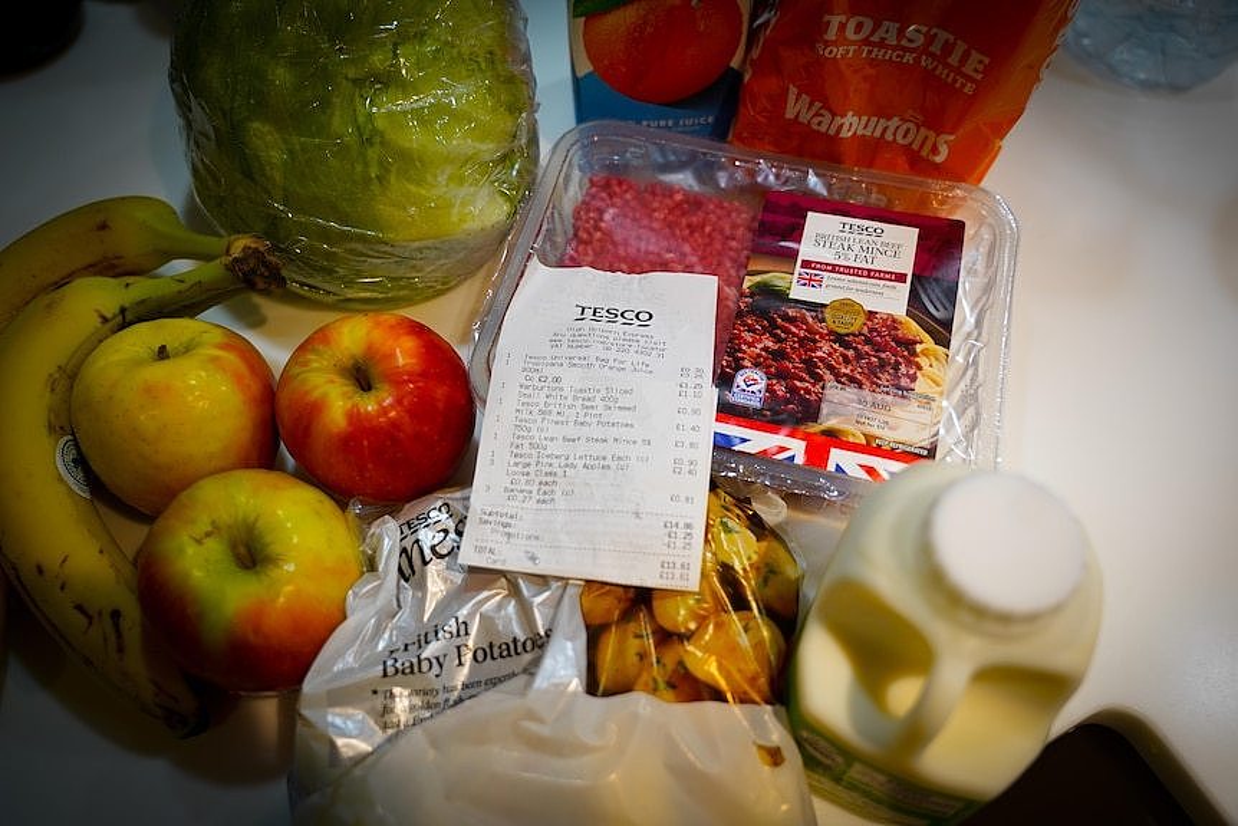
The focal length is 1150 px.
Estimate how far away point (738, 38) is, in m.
0.475
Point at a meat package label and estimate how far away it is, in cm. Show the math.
Position in the image: (840, 336)
Edges: (806, 463), (875, 207)
Span in pixels = √((875 - 806)² + (463 - 207)²) = 265 px
Real span ≈ 10.0 cm
Distance from the camera = focal length · real span / span in pixels = 1150 · 10.0 / 265 = 43.4 cm
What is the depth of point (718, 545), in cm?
38.1
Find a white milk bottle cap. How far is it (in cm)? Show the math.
Position in the image: (1006, 543)
Edges: (934, 504), (1077, 583)
Span in pixels = √((1077 - 934)² + (583 - 504)²) = 163 px
Real span ≈ 4.1 cm
Distance from the camera = focal length · real span / span in pixels = 1150 · 4.1 / 163 = 28.9 cm
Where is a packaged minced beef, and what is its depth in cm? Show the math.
Position in the image: (793, 295)
Edges: (534, 196), (1004, 377)
Span in pixels = √((1004 - 534)² + (377 - 196)²) = 504 px
Real span ≈ 19.7 cm
Distance from the camera = focal length · real span / span in pixels = 1150 · 19.7 / 504 = 45.0 cm
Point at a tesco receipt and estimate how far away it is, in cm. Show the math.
Position in the image: (598, 428)
Edges: (575, 575), (624, 276)
Span in pixels = √((624 - 575)² + (575 - 276)²) = 303 px
Real span ≈ 10.5 cm
Distance from the camera = focal length · real span / span in pixels = 1150 · 10.5 / 303 = 39.9 cm
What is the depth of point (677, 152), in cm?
49.9
